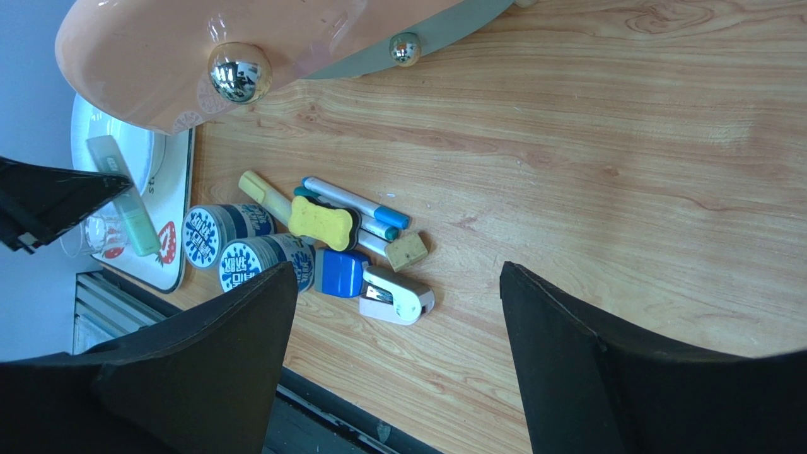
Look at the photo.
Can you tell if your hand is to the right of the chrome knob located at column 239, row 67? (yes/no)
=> Yes
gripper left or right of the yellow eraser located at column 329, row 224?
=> Right
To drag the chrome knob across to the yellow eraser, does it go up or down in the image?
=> Down
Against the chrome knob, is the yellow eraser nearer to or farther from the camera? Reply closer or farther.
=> Farther
